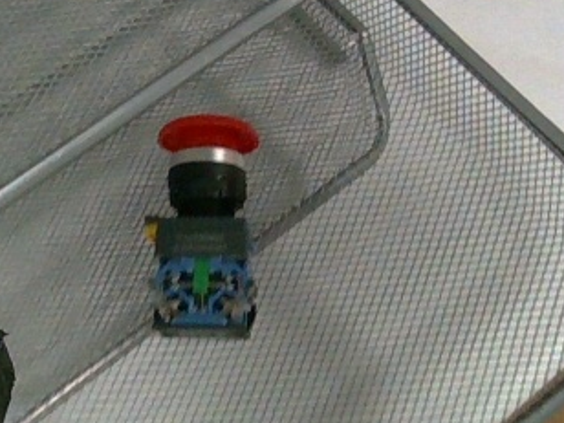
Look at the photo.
> Which of the surface at x=39, y=405 and the surface at x=70, y=147 is at the greater distance from the camera?
[a] the surface at x=70, y=147
[b] the surface at x=39, y=405
[b] the surface at x=39, y=405
> How far away from the viewer does the surface at x=284, y=6 sit?
[a] 17 cm
[b] 27 cm
[b] 27 cm
> Which has the larger depth value, the surface at x=15, y=193 or the surface at x=314, y=196?
[a] the surface at x=15, y=193
[b] the surface at x=314, y=196
[b] the surface at x=314, y=196
> Looking at this photo, what's the depth of the surface at x=218, y=290?
[a] 89 cm
[b] 49 cm
[c] 27 cm
[d] 15 cm
[c] 27 cm
